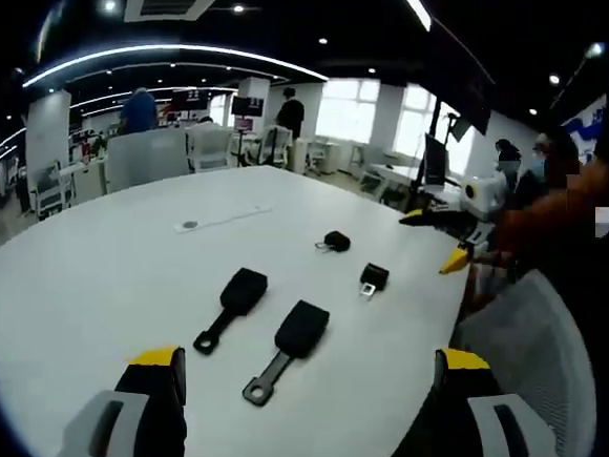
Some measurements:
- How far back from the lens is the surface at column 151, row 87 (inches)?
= 171.4
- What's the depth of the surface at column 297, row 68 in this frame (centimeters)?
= 426.1
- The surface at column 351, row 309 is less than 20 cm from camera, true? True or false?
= false
